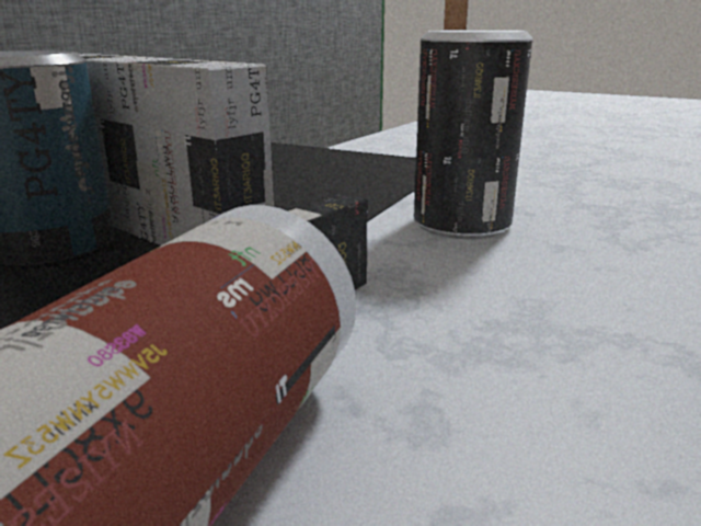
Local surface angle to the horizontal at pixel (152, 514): 75°
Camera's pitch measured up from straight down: 68°
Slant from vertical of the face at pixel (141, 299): 76°
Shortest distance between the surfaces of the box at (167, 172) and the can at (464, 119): 3.9 inches
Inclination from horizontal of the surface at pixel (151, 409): 50°
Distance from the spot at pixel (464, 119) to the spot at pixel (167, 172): 6.8 inches
